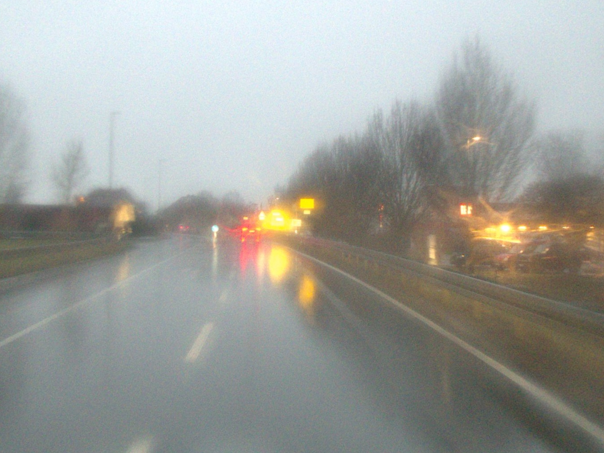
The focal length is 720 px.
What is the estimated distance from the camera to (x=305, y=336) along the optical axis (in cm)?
4821

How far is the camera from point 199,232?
69041mm

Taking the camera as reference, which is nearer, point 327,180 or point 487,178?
point 487,178

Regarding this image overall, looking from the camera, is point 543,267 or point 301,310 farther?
point 301,310

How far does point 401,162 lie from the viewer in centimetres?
3242

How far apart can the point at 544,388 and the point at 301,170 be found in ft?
137

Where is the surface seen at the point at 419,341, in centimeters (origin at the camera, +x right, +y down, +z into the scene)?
(220, 206, 1363)

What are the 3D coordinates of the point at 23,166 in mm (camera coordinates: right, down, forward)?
(-12115, -2486, 30859)

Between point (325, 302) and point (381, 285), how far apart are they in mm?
31116

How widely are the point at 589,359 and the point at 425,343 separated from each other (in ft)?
19.3

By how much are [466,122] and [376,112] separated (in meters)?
12.3

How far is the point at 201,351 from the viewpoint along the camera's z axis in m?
8.70

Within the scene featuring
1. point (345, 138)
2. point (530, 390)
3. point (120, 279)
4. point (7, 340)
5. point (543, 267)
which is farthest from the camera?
point (120, 279)

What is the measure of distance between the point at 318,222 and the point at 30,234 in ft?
77.3

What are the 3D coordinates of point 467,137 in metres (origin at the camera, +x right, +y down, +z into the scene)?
(4.87, -2.50, 21.46)

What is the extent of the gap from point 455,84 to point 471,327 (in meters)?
12.8

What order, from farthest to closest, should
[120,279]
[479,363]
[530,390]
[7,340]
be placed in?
[120,279] > [7,340] > [479,363] > [530,390]

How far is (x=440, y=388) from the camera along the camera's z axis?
44.0ft

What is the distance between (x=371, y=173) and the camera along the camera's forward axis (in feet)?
111

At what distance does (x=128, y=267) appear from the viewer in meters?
70.7

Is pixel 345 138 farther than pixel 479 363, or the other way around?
pixel 345 138

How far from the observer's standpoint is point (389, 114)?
33.9 m

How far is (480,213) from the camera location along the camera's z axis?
22.5 m
